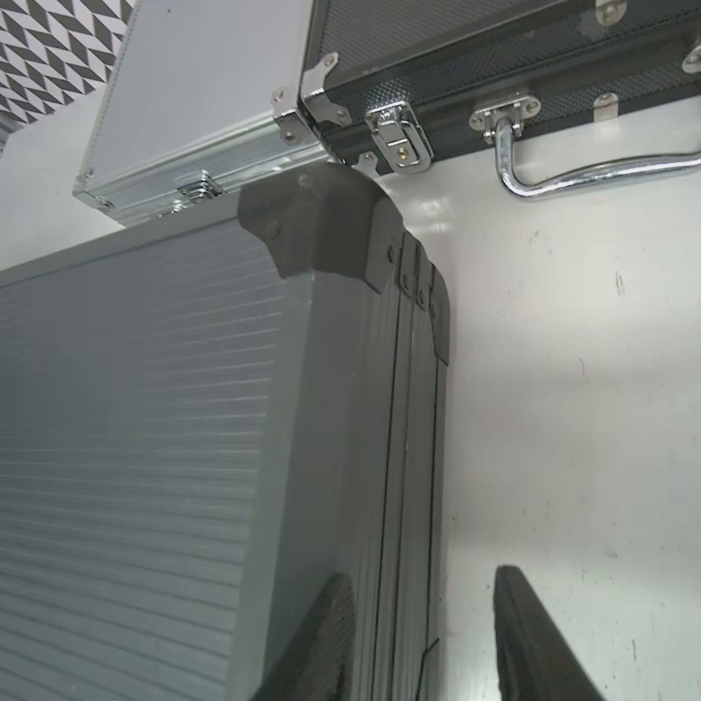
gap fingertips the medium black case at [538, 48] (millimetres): 206
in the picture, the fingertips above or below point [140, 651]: above
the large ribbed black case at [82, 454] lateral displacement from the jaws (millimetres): left by 115
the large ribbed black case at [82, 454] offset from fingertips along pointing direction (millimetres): 56
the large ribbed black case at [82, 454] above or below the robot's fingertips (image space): above
